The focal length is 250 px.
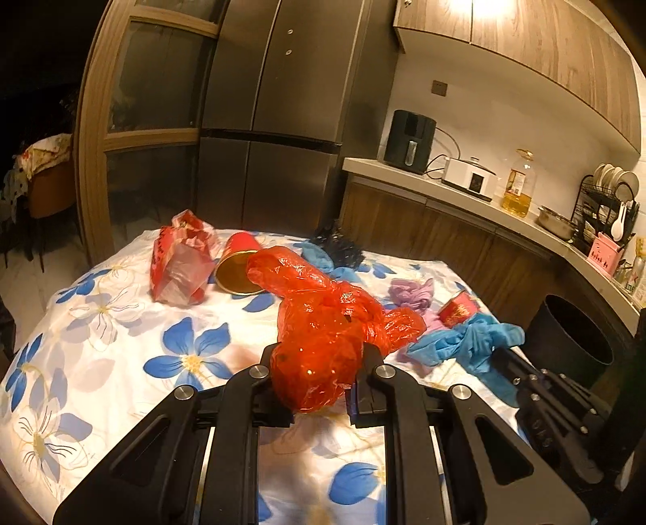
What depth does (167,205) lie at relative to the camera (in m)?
1.08

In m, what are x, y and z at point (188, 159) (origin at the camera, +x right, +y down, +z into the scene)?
(-0.686, -0.544, 1.075)

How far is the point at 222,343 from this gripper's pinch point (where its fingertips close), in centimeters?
14.4

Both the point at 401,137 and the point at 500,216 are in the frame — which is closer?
the point at 500,216

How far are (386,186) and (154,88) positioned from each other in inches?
43.85

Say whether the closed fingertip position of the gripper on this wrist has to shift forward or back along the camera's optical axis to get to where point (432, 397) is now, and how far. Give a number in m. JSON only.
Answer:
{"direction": "back", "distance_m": 0.060}

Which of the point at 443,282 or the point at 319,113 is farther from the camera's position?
the point at 319,113

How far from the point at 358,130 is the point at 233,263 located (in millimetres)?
860

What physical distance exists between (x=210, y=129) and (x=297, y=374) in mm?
1196

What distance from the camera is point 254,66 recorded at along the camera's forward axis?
0.74 meters

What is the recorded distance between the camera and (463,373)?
0.817ft

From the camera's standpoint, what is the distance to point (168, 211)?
43.76 inches

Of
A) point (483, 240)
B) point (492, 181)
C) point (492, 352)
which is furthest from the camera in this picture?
point (492, 181)

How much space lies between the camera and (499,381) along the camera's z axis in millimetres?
150

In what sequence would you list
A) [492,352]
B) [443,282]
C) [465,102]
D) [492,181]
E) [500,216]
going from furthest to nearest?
[465,102] > [492,181] > [500,216] > [443,282] > [492,352]

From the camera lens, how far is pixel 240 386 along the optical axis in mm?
71

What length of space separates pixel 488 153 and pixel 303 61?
1.07 metres

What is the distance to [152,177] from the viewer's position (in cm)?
92.2

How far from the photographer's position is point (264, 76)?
743mm

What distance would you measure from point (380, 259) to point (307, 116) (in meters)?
0.57

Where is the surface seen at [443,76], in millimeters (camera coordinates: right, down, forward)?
(692, -1069, 984)

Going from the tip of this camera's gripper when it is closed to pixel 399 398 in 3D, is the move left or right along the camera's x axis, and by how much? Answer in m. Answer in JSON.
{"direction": "right", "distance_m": 0.024}

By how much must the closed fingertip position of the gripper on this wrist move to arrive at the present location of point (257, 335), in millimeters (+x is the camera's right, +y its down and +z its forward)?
(-67, 40, 120)

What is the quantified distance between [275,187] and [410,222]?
1.739ft

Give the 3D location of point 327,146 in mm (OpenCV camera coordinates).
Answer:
(21, -401, 783)

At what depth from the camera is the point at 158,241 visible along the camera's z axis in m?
0.27

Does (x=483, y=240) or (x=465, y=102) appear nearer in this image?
(x=483, y=240)
